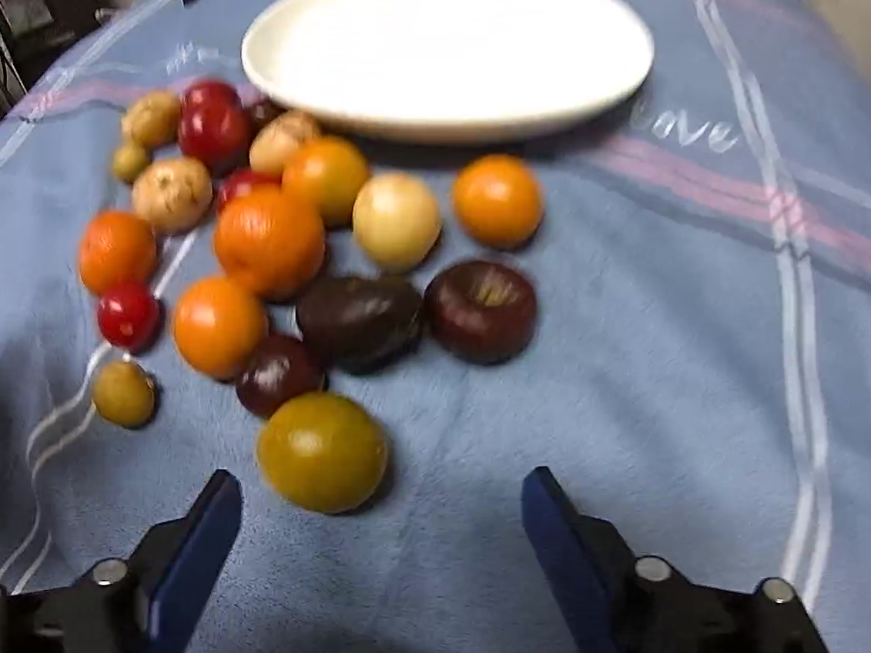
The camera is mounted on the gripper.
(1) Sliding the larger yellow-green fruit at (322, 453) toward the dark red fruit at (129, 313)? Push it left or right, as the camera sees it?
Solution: left
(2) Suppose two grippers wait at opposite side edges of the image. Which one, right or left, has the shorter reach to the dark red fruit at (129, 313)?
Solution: left
